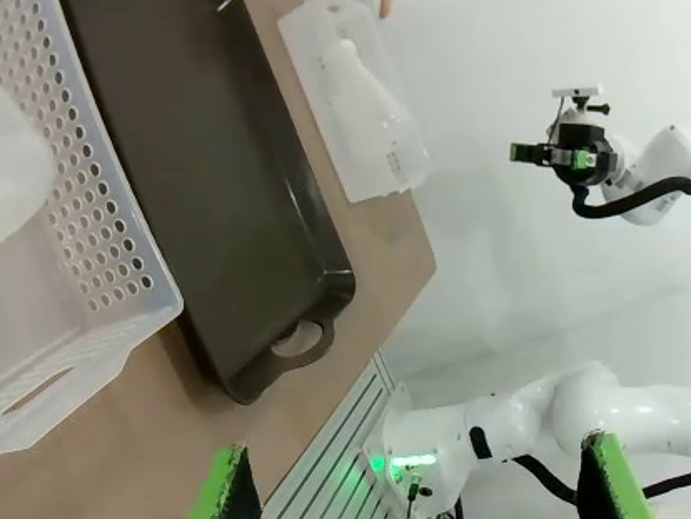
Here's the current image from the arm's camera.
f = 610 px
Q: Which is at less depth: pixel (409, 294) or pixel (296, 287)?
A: Pixel (296, 287).
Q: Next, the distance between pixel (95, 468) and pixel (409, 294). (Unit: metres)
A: 0.6 meters.
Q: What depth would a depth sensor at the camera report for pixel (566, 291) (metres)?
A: 1.8 meters.
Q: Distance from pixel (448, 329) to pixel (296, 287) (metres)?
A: 1.4 meters.
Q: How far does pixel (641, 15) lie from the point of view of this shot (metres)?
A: 1.4 meters.
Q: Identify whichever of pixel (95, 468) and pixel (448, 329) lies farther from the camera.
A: Pixel (448, 329).
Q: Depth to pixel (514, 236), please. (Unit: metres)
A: 1.8 meters.
